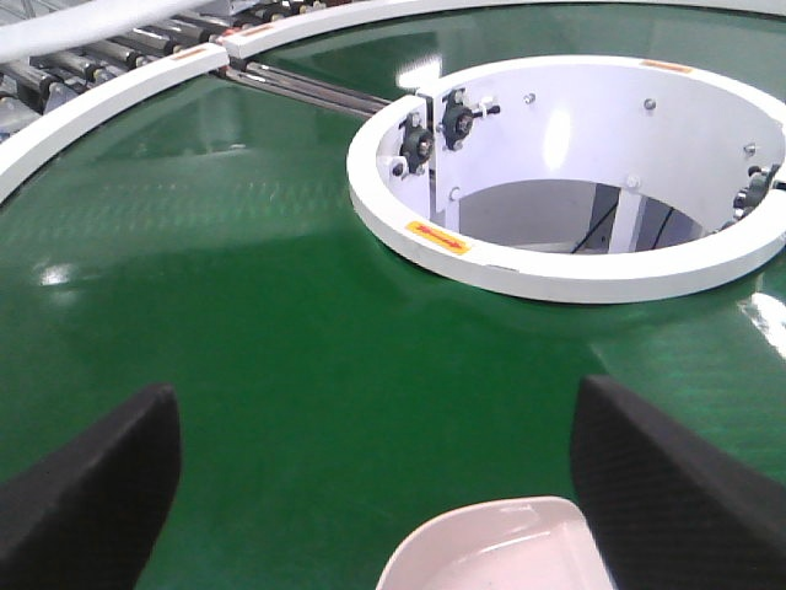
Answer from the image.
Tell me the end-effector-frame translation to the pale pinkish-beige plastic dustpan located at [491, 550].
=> 3.3in right, 10.2in down, 8.6in forward
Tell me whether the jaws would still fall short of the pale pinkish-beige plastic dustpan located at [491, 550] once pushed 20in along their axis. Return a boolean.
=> false
